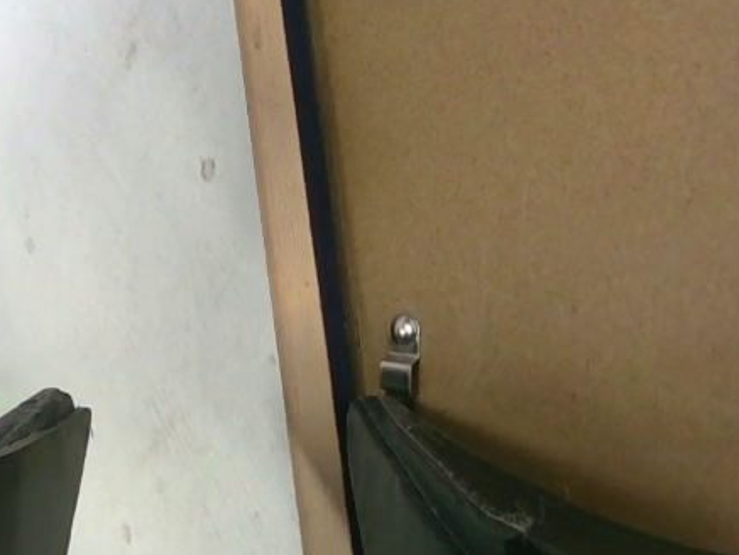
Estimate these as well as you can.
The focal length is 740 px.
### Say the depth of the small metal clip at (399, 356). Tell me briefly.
153 mm or so.

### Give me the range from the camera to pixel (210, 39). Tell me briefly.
It's roughly 206 mm from the lens.

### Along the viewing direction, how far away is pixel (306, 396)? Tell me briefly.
Depth: 161 mm.

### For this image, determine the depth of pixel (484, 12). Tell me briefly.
Close to 140 mm.

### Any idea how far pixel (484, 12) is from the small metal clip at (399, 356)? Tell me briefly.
Looks like 66 mm.

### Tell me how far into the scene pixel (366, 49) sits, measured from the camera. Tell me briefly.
157 mm, roughly.

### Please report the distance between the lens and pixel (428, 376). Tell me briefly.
The camera is 149 mm from pixel (428, 376).

